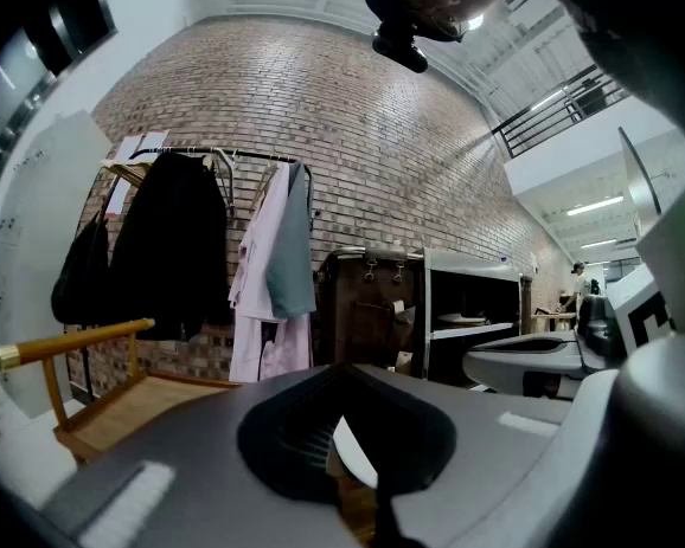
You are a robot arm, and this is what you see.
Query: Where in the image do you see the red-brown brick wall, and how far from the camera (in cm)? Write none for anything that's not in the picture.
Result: column 366, row 146, 116 cm
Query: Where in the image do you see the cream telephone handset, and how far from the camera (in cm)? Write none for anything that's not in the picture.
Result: none
